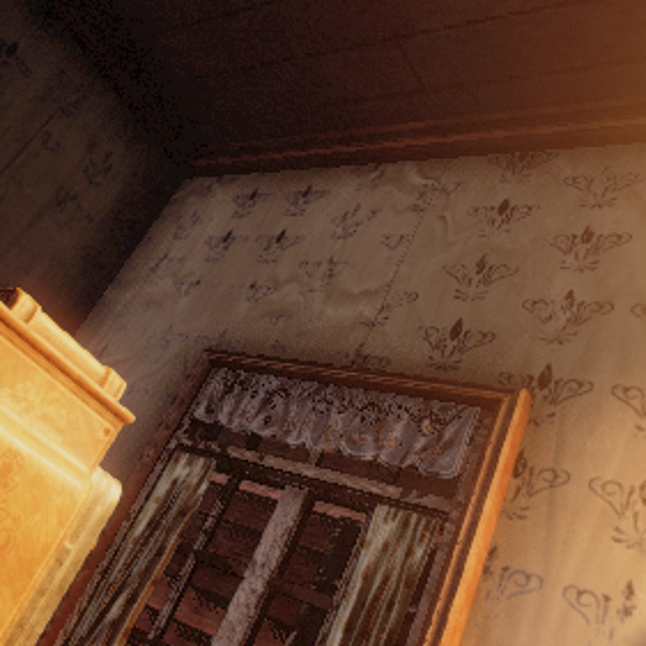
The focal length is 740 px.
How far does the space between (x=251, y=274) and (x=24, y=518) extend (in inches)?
108

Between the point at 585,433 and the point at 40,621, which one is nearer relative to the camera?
the point at 40,621

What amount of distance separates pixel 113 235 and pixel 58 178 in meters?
0.49

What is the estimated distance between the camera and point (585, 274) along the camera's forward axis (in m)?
2.80

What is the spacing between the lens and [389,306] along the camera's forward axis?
319cm

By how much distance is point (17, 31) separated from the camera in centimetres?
378

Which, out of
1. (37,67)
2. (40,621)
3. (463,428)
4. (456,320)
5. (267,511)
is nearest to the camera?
(40,621)

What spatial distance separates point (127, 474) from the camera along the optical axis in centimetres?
332

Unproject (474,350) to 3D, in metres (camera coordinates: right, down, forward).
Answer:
(0.58, 0.09, 2.83)

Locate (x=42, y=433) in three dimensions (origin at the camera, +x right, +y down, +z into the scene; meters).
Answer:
(-0.43, 0.16, 1.15)

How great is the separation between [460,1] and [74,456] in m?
2.66

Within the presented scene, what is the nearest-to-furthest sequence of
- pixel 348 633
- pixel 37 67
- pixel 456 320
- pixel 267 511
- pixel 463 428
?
pixel 348 633, pixel 463 428, pixel 456 320, pixel 37 67, pixel 267 511

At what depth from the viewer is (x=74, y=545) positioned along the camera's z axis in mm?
1217

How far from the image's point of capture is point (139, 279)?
4.29 meters

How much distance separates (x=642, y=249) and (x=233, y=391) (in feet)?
5.71

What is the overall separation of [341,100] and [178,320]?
4.80 ft

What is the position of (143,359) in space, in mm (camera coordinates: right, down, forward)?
(-919, 172, 3786)

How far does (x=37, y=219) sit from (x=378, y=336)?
2100mm

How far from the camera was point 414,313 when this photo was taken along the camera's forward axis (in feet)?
10.1

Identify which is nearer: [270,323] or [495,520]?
[495,520]

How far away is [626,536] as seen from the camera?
7.18 feet

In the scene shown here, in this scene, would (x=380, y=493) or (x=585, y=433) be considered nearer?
(x=585, y=433)

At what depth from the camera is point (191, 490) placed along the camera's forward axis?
3.02 metres
